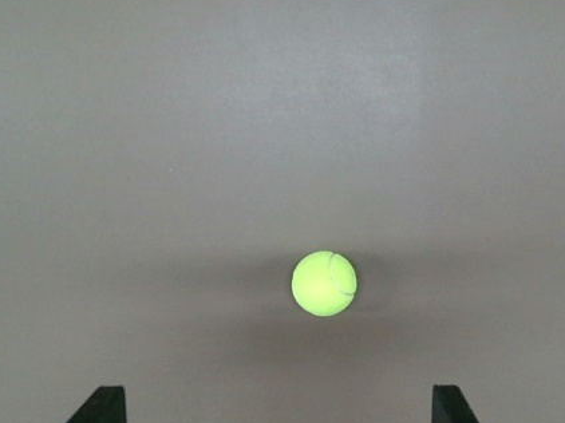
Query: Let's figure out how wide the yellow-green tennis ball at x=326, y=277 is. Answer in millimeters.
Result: I'd estimate 62 millimeters.
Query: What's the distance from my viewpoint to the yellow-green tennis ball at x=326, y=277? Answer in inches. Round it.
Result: That's 19 inches.
